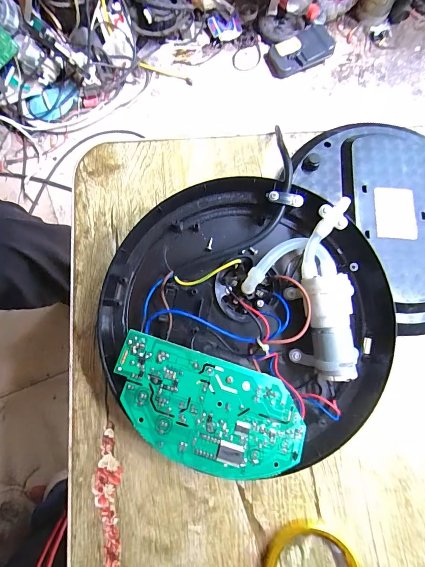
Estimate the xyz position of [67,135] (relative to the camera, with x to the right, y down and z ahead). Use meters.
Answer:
(-0.386, -0.393, 0.847)

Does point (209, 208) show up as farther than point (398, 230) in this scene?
No

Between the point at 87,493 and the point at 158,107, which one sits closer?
the point at 87,493

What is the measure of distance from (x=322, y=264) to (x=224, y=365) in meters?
0.11

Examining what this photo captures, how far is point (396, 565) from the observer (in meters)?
0.27

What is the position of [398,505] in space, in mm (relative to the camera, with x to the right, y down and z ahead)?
(146, 174, 273)

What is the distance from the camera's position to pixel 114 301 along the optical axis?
265 millimetres

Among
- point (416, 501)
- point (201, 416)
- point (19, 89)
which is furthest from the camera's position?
point (19, 89)

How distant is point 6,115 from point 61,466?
856mm

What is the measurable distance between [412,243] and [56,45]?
900mm

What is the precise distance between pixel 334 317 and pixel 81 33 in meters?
0.99

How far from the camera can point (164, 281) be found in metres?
0.26

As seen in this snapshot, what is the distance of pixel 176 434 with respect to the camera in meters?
0.23

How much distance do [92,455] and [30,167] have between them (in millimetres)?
799

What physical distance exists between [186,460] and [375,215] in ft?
0.86

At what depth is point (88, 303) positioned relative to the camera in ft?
0.96

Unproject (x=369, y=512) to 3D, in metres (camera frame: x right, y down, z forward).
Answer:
(0.122, 0.179, 0.271)

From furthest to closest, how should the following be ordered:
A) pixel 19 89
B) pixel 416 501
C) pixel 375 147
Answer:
pixel 19 89 > pixel 375 147 > pixel 416 501

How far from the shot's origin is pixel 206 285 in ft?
0.90

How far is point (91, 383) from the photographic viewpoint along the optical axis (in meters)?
0.28

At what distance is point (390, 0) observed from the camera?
899 millimetres

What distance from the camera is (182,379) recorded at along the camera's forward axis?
245 mm

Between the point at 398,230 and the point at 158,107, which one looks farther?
the point at 158,107
